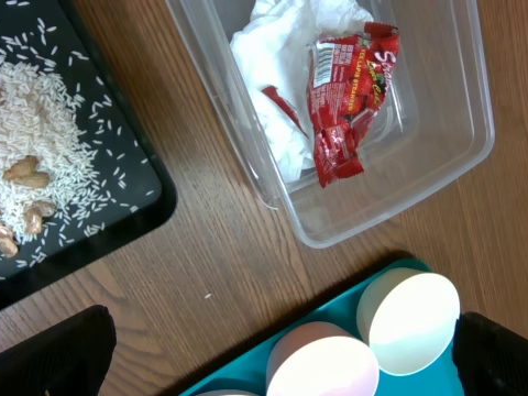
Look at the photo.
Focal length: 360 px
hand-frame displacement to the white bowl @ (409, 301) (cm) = 13 right; 19 down; 22 forward
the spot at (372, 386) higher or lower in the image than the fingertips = lower
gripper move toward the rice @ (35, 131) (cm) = 18 left; 0 up; 18 forward
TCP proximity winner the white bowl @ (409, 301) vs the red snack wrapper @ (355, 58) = red snack wrapper
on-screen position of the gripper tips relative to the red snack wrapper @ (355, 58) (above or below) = below
